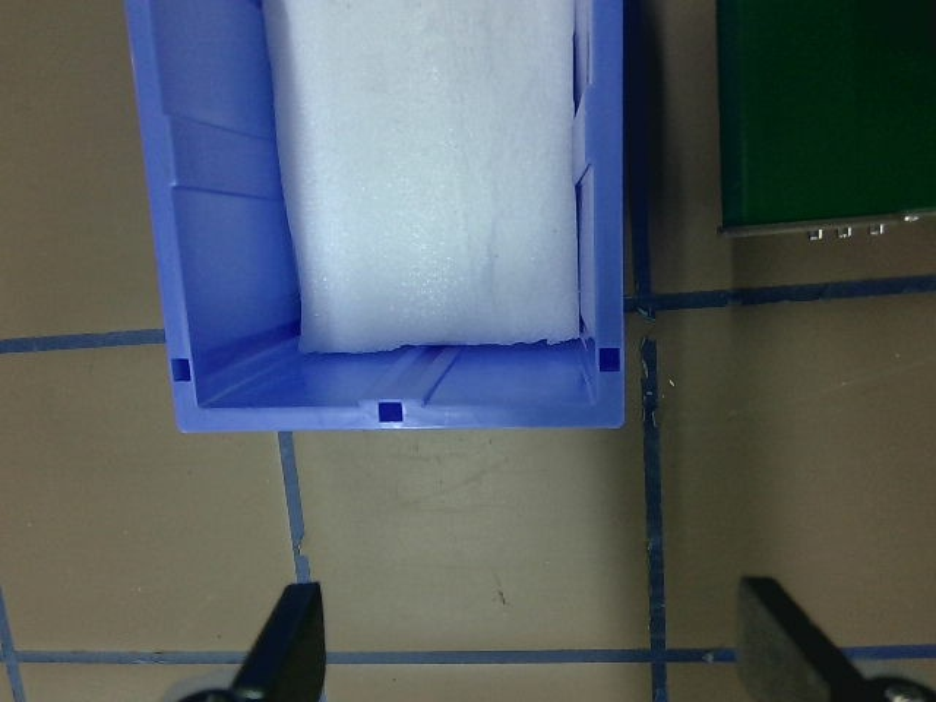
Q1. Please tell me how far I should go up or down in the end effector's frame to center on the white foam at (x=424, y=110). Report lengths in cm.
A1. Up by 16.6 centimetres

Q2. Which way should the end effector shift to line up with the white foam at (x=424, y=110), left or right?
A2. Left

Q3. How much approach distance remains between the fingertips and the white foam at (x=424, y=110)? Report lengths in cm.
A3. 23.4 centimetres

